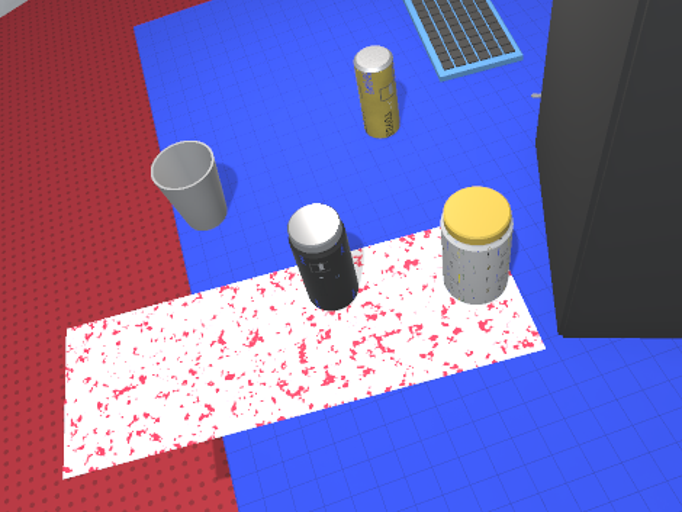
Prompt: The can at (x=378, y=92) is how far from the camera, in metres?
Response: 0.917 m.

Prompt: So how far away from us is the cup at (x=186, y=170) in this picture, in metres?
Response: 0.935 m.

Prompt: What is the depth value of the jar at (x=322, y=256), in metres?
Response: 0.743 m.

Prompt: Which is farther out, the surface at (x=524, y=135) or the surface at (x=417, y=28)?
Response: The surface at (x=417, y=28).

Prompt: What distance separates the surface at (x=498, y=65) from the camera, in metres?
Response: 1.040 m.

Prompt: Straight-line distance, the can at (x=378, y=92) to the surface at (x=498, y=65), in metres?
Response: 0.237 m.

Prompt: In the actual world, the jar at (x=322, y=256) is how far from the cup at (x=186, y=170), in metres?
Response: 0.298 m.

